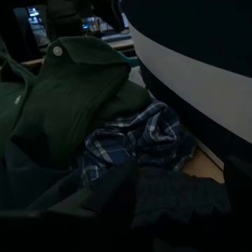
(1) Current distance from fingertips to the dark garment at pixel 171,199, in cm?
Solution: I estimate 5.9 centimeters.
